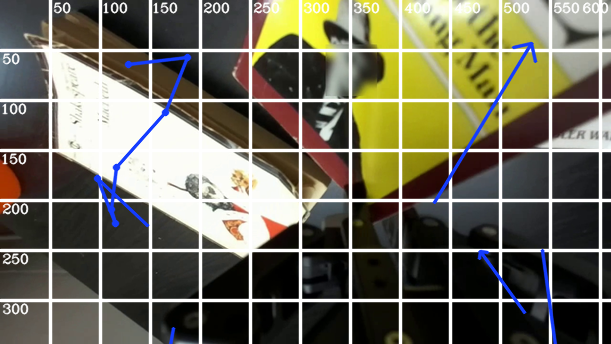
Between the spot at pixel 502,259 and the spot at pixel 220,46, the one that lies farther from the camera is the spot at pixel 220,46.
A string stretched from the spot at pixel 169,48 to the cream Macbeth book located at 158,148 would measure 2.4 inches.
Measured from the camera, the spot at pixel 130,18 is 7.7 inches away.
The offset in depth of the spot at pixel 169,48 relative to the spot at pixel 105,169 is -2.0 inches.
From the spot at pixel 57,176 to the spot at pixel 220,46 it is 8.2 inches.
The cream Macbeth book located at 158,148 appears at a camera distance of 8.5 inches.
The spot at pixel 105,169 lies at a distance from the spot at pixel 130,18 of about 4.3 inches.
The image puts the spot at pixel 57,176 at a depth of 11.7 inches.
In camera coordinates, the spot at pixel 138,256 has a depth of 13.2 inches.
